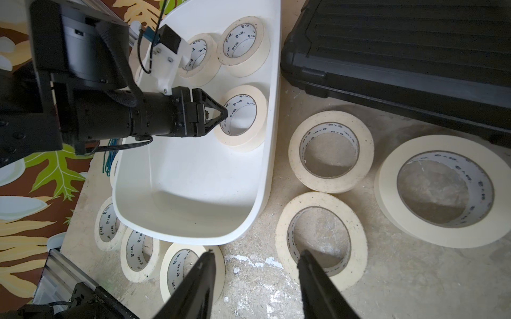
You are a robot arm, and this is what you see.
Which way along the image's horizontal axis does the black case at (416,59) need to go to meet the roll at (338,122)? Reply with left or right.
left
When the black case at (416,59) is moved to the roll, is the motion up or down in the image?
down
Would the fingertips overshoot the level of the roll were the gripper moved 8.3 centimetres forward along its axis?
no
